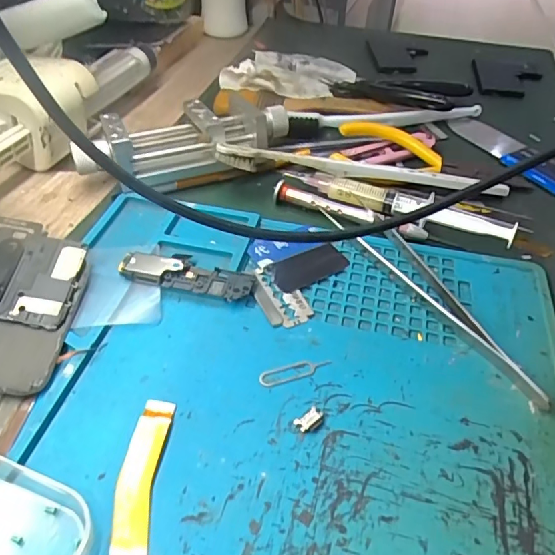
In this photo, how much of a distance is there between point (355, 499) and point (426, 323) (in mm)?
94

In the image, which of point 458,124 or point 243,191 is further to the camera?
point 458,124

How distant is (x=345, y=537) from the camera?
16.8cm

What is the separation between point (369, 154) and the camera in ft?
1.133

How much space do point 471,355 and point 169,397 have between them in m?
0.136

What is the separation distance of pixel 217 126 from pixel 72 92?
0.101 metres

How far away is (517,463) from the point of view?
0.188 m

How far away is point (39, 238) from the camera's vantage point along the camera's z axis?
243 millimetres

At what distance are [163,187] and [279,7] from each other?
357mm

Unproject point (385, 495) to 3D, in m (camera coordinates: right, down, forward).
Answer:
(0.039, 0.080, 0.178)

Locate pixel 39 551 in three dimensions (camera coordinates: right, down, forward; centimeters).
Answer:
(-7.7, 8.9, 15.9)

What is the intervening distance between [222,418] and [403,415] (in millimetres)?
75

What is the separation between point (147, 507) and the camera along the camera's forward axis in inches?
6.83

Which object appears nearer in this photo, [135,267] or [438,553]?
[438,553]

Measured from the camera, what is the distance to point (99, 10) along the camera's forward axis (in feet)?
1.027

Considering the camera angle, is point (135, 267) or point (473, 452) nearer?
point (473, 452)

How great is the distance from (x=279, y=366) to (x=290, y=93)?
0.269 meters

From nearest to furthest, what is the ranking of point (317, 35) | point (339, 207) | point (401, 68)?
1. point (339, 207)
2. point (401, 68)
3. point (317, 35)

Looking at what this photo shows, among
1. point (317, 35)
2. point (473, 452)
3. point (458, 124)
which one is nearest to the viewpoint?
point (473, 452)

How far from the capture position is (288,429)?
196 millimetres

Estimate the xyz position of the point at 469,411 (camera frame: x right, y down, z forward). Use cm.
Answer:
(8.0, 5.6, 20.3)

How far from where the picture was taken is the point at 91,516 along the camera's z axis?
169 mm

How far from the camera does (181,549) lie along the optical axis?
16.4cm
